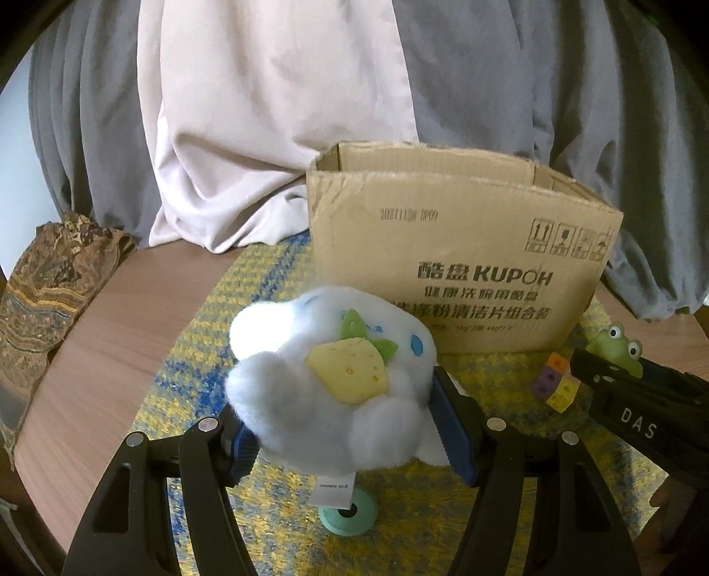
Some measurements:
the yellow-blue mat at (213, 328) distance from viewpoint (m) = 0.266
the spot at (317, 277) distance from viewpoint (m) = 0.183
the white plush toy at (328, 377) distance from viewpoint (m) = 0.085
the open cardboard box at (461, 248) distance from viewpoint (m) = 0.156
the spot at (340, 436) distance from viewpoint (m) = 0.079
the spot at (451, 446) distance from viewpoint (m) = 0.075
